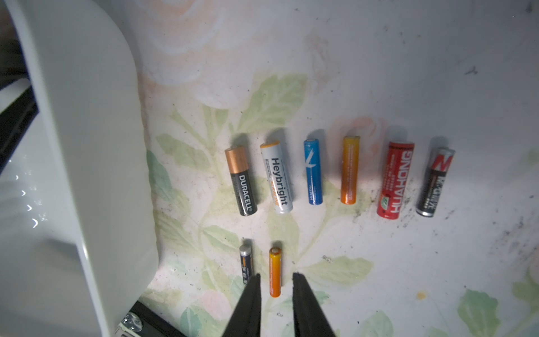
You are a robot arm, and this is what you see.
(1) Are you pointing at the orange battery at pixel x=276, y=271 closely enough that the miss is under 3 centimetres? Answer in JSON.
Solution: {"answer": false}
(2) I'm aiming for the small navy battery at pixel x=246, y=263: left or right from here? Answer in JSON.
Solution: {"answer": "left"}
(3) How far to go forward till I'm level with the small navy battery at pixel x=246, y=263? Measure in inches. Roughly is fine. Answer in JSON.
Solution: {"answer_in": 2}
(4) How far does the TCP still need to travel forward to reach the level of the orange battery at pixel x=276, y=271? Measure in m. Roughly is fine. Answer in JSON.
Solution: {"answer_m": 0.05}
